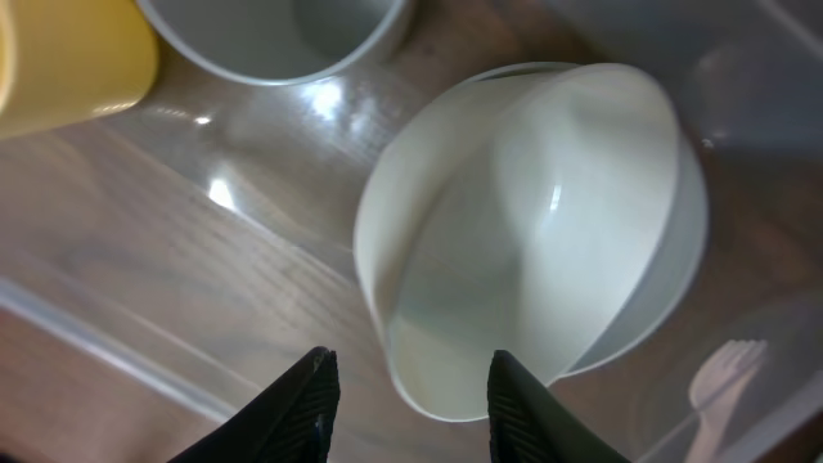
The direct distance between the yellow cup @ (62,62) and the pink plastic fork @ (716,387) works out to 13.2 inches.
